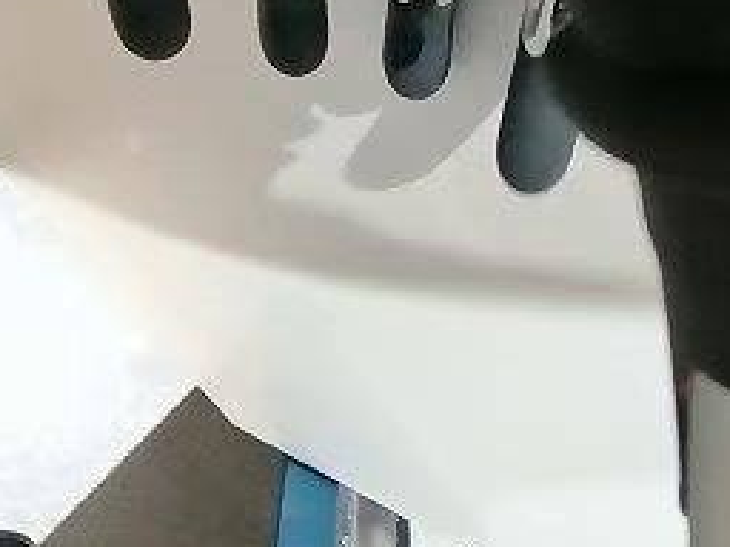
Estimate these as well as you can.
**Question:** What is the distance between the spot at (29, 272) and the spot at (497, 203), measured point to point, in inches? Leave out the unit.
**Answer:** 20.2

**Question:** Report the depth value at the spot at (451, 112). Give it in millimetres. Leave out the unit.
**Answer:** 203

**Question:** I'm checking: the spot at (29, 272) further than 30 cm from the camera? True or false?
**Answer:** True

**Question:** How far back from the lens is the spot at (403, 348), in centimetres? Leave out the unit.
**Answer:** 31.5

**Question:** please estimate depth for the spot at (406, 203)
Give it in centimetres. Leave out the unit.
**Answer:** 23.8

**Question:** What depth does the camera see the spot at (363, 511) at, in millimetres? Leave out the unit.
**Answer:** 542

